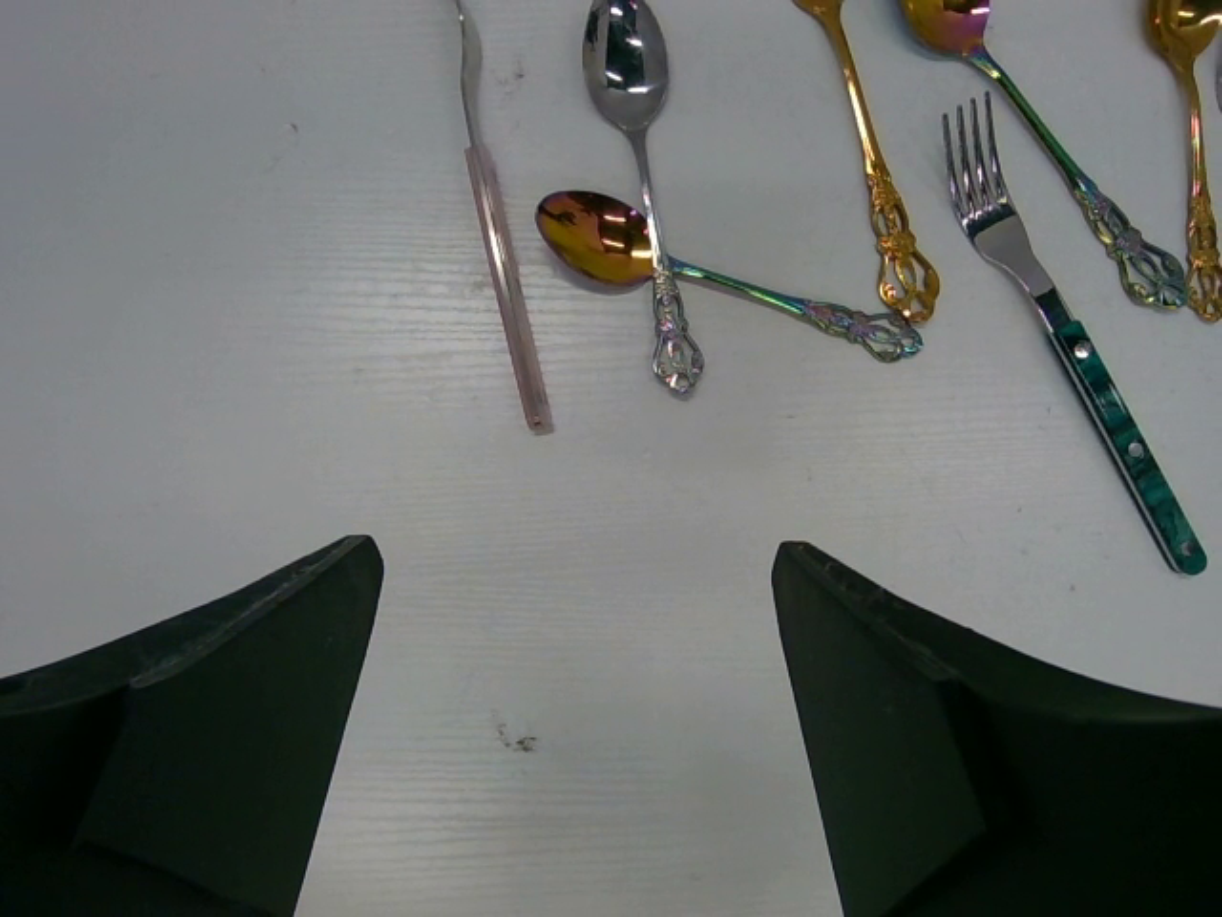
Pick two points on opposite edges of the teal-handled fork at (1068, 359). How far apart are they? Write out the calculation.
Actual size ≈ 18.7 cm
Opposite edges: (957, 122), (1149, 530)
Size in pixels = sqrt((1149 - 957)^2 + (530 - 122)^2) = 451 px
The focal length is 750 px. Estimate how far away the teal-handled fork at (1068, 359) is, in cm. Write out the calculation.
Distance from the camera = focal length * actual size / size in pixels = 750 * 18.7 / 451 = 31.1 cm
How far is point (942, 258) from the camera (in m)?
0.309
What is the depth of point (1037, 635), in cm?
30.3
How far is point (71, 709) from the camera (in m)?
0.066
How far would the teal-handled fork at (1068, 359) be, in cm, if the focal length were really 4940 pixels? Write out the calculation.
Distance from the camera = focal length * actual size / size in pixels = 4940 * 18.7 / 451 = 204.8 cm
